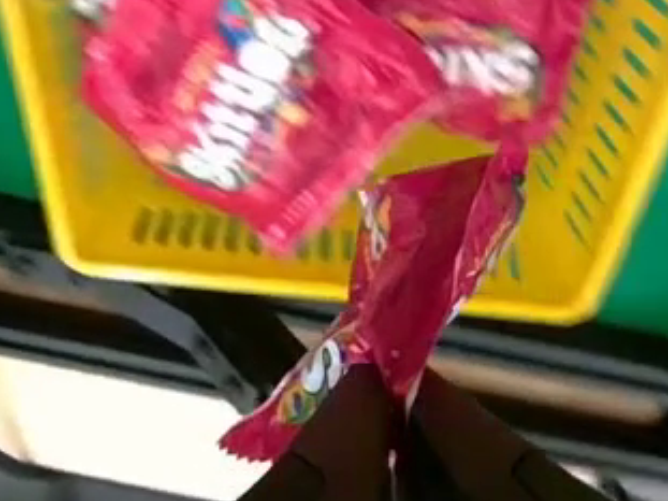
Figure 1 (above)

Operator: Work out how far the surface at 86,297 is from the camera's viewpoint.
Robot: 0.258 m
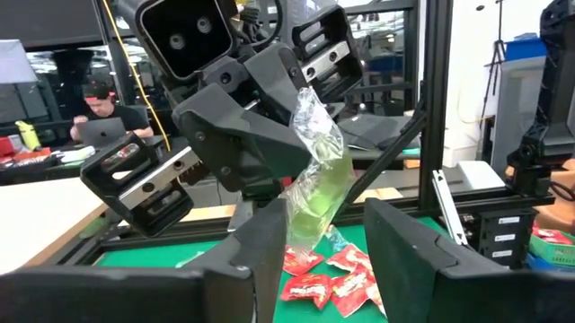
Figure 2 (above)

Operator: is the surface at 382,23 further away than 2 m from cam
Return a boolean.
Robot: true
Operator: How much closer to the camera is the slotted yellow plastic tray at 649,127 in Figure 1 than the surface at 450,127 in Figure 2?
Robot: 2.796 m
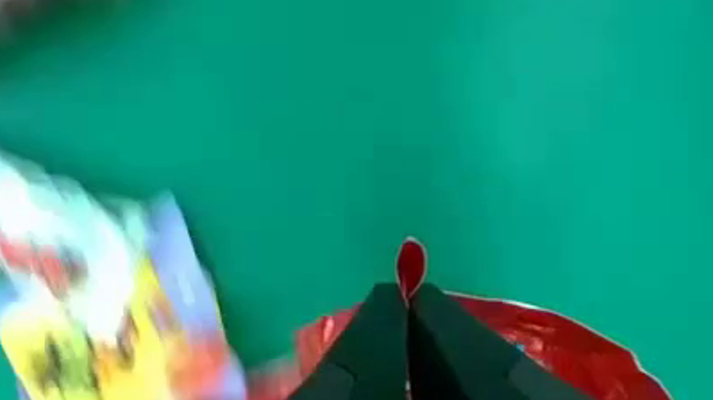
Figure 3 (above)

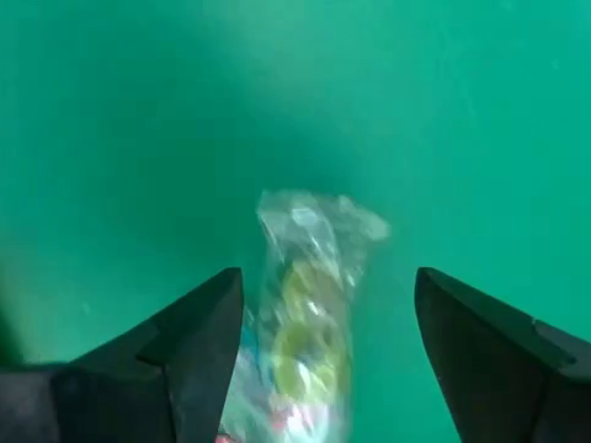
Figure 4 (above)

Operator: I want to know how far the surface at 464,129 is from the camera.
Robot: 0.119 m
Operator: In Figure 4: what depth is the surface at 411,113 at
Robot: 0.113 m
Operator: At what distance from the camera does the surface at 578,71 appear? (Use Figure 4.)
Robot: 0.123 m
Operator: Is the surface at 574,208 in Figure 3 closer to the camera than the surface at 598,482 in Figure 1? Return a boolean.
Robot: true
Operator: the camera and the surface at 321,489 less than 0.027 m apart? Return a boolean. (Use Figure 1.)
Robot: false
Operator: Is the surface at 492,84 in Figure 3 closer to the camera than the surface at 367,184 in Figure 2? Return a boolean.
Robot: true
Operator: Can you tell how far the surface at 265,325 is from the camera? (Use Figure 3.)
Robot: 0.204 m
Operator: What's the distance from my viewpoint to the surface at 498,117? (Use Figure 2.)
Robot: 0.959 m
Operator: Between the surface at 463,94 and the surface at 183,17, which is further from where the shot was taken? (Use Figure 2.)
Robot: the surface at 463,94
